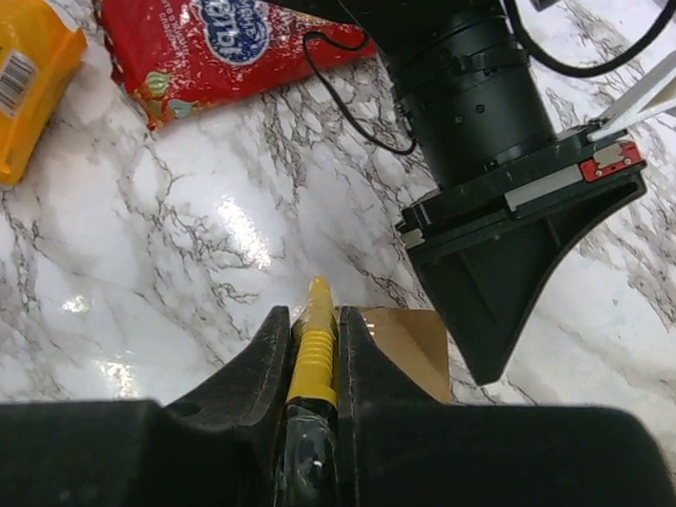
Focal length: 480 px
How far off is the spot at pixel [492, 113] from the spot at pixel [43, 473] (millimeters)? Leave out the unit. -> 198
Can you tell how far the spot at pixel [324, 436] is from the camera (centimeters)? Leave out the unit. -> 8.6
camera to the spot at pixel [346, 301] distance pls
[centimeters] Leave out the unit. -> 36.9
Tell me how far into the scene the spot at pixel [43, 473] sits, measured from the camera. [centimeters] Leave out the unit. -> 3.2
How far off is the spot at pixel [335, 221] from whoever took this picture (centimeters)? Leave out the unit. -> 38.7
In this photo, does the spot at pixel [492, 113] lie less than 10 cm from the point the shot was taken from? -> no
